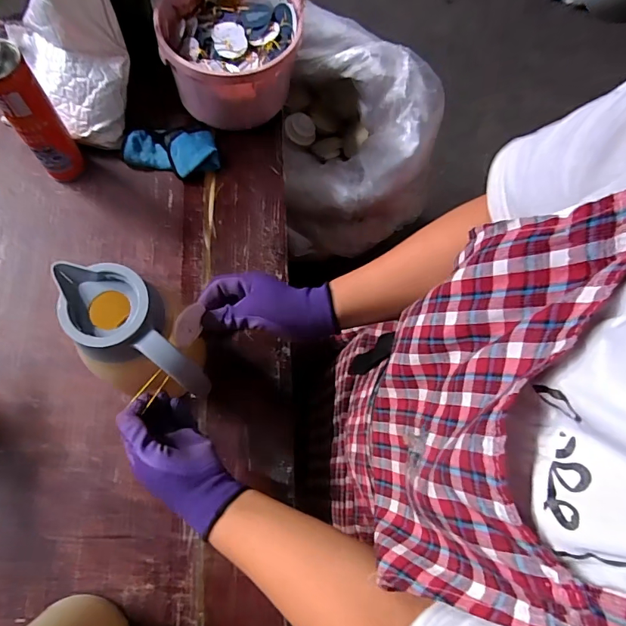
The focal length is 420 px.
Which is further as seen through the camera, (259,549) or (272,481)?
(272,481)

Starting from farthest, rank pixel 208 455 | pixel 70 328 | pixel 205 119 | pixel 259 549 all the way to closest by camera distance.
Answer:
pixel 205 119
pixel 208 455
pixel 70 328
pixel 259 549

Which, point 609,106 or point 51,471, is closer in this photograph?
point 609,106

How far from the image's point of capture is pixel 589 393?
0.205 meters

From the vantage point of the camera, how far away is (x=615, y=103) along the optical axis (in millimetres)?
295

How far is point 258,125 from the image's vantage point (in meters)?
0.746

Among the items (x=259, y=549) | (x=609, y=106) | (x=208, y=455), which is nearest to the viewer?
(x=609, y=106)

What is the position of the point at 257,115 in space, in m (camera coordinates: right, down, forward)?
(-0.098, -0.333, 0.722)

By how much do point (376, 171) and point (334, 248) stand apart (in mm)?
214

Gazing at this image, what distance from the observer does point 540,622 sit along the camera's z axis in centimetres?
20.8

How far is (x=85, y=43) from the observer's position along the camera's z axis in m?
0.636

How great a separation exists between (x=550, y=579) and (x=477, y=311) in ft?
0.489

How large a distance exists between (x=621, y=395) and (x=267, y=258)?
1.752 feet

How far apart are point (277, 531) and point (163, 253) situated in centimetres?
47.2

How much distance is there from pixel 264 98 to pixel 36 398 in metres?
0.579

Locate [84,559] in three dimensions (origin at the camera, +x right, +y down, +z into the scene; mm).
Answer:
(-299, 322, 506)

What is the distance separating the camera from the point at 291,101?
1020mm

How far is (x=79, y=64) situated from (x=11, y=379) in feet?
1.657

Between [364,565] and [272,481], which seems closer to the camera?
[364,565]

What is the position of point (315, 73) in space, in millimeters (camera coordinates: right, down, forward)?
(0, -518, 945)

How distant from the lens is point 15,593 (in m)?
0.484

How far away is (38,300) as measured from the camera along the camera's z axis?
1.990 ft

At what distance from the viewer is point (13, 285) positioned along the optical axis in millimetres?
618
